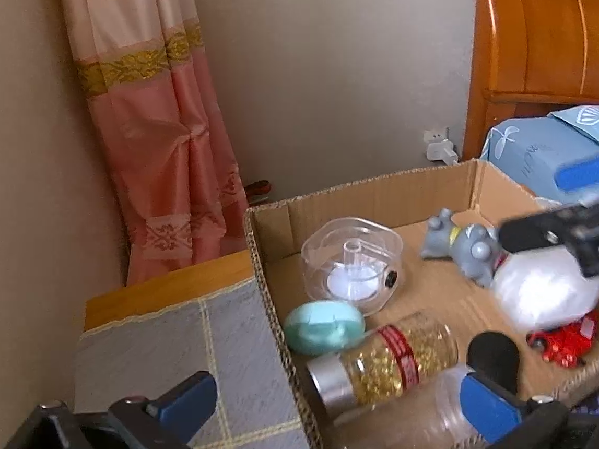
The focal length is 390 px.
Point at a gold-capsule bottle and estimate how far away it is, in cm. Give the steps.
Position in the image: (385, 362)
Edge pixels: (368, 331), (401, 395)
Apparent span = sqrt((401 - 368)^2 + (395 - 331)^2) = 72 px
Real span ≈ 4.4 cm
Distance = focal length * real span / apparent span = 390 * 4.4 / 72 = 23.8 cm
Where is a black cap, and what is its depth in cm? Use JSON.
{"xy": [494, 358], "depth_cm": 25.5}
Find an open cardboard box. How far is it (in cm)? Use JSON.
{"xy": [370, 189], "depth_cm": 35.0}
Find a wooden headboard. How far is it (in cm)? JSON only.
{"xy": [578, 27], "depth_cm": 78.0}
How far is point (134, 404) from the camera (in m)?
0.089
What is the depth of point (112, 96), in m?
0.483
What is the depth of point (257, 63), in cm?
82.2
